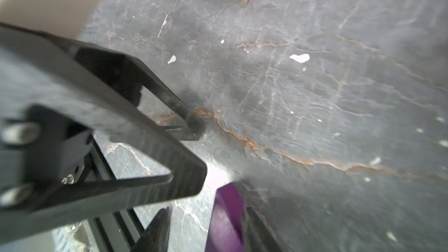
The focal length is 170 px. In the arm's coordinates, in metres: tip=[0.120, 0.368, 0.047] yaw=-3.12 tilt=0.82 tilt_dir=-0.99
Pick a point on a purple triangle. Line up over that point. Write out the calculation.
Purple triangle: pixel (226, 230)
Where the gripper would land: (213, 211)
Gap right in the picture ≈ 0.009 m
Gap up in the picture ≈ -0.007 m
Picture right, in the arm's axes = (cos(yaw), sin(yaw)) = (cos(-3.12), sin(-3.12)) = (-1.000, -0.022)
Picture up, in the arm's axes = (-sin(yaw), cos(yaw)) = (0.022, -1.000)
Move = gap right × picture right + gap up × picture up = 0.009 × (-1.000, -0.022) + (-0.007) × (0.022, -1.000) = (-0.009, 0.007) m
New position = tip + move = (0.120, 0.368) + (-0.009, 0.007) = (0.111, 0.375) m
Distance to move = √((-0.009)² + 0.007²) = 0.011 m
Lined up already (within 0.02 m)? 0.011 < 0.02, so yes
